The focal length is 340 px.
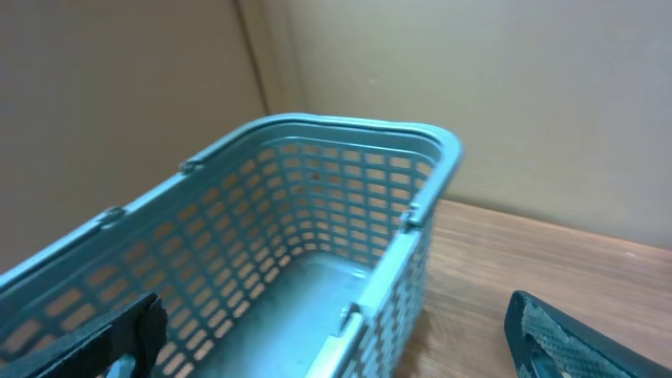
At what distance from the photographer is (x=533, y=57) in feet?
1.67

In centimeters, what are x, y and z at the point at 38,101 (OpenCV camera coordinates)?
(-37.6, -11.2, 42.4)

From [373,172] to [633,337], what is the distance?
396 millimetres

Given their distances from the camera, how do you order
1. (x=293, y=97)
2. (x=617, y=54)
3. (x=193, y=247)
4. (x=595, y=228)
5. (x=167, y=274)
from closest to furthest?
(x=167, y=274), (x=193, y=247), (x=617, y=54), (x=595, y=228), (x=293, y=97)

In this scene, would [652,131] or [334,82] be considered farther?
[334,82]

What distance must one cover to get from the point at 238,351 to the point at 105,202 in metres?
0.30

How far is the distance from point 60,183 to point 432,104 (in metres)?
0.60

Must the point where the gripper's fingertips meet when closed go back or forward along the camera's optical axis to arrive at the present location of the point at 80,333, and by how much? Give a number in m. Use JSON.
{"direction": "back", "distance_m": 0.026}

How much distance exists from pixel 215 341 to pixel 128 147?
321 mm

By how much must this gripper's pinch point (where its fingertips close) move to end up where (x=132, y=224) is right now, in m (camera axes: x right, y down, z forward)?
(-0.215, 0.002, 0.262)

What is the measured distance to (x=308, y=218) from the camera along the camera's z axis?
1.863 feet

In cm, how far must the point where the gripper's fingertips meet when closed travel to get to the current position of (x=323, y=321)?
43.1

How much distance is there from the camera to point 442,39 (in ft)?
1.85

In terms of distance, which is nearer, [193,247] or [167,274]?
[167,274]

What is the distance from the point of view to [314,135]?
478 millimetres

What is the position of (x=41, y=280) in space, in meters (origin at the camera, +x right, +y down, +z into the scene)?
(-0.261, 0.080, 0.298)

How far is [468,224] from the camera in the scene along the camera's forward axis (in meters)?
0.66

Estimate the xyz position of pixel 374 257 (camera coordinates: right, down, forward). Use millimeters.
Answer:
(60, 108, 542)

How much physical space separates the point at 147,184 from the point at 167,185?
203 millimetres

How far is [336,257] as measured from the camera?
1.918 ft

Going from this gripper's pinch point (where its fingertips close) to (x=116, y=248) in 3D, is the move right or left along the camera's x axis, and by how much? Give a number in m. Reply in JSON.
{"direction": "left", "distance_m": 0.226}

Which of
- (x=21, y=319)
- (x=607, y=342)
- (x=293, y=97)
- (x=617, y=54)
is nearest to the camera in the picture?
(x=607, y=342)

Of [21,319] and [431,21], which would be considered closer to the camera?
[21,319]

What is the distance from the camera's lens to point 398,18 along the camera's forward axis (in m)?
0.58

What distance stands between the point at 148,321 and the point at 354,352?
0.13 meters

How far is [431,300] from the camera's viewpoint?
1.732ft

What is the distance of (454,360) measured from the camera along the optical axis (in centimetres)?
44.6
